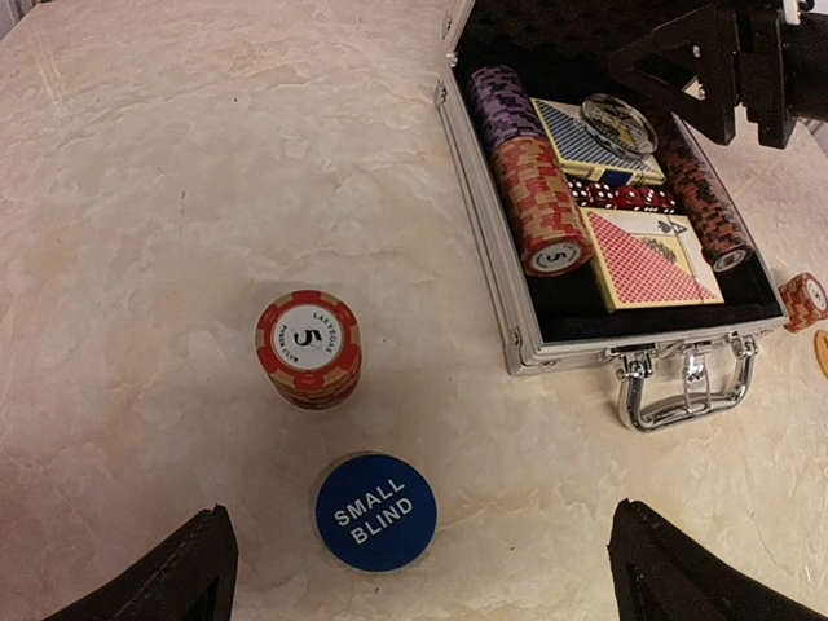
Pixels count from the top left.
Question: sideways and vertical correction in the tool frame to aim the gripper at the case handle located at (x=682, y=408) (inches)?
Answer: right 5.6 / down 2.1

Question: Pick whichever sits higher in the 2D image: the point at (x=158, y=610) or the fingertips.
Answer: The fingertips.

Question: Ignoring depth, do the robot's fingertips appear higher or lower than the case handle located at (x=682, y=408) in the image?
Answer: Lower.

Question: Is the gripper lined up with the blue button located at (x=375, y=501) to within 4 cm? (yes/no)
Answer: No.

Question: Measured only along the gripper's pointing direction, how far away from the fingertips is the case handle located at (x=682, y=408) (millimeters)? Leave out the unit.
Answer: 104

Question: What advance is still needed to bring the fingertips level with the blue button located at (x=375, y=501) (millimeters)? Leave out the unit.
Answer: 59

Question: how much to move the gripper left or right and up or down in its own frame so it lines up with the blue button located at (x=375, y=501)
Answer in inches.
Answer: left 0.7 / down 2.3

